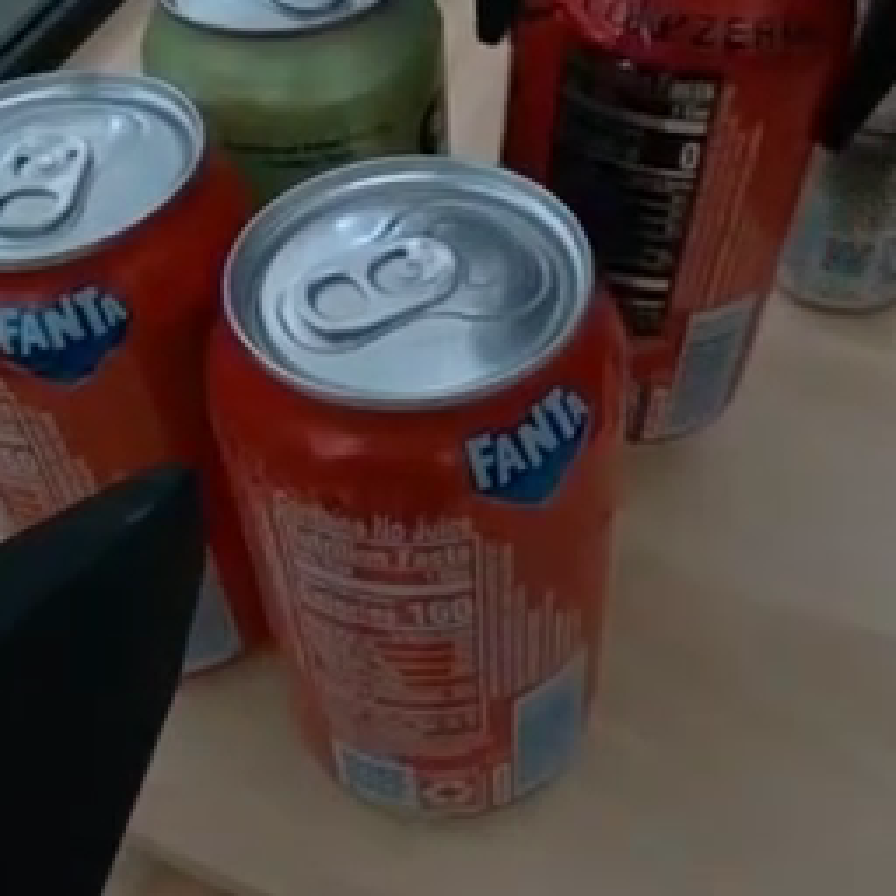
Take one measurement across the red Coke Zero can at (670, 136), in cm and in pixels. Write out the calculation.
True span ≈ 6.2 cm
Endpoints: (509, 85), (802, 178)
Span in pixels = √((802 - 509)² + (178 - 85)²) = 307 px
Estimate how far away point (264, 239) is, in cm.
17.5
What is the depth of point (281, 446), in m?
0.157
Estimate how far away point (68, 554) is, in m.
0.082
